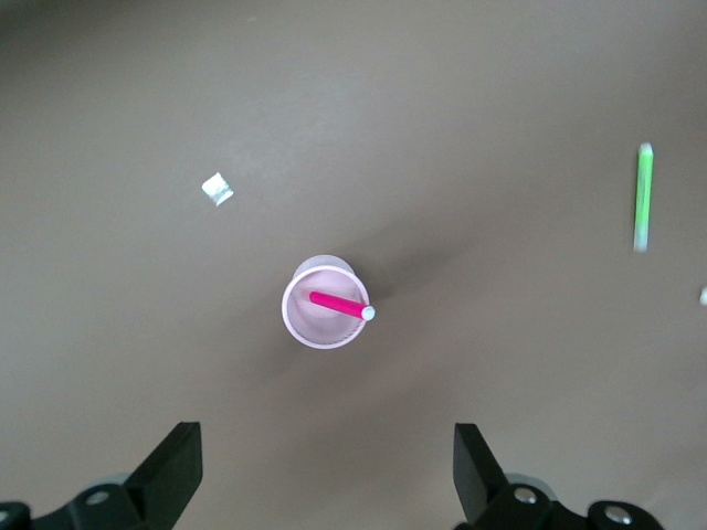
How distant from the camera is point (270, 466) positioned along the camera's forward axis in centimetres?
58.4

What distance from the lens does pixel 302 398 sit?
22.35 inches

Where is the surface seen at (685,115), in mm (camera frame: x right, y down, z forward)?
(419, -197, 542)

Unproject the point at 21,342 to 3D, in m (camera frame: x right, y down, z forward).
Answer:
(-0.407, 0.089, 0.515)

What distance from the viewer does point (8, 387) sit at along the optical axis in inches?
20.66

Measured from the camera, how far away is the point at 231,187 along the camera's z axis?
503 millimetres

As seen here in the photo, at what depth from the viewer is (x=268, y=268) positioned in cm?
52.7

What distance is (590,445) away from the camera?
0.63 meters

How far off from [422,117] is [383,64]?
0.246 ft

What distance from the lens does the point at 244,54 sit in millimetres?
475

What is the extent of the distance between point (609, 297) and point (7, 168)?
0.76m

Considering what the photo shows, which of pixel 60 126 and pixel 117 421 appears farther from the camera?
pixel 117 421

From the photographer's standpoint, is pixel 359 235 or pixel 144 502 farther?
pixel 359 235

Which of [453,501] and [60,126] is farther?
[453,501]

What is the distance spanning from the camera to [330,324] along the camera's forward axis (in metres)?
0.52

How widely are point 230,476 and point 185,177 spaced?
400 mm

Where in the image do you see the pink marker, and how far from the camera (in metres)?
(337, 306), 0.458 metres

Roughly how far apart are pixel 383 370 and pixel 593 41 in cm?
48.5
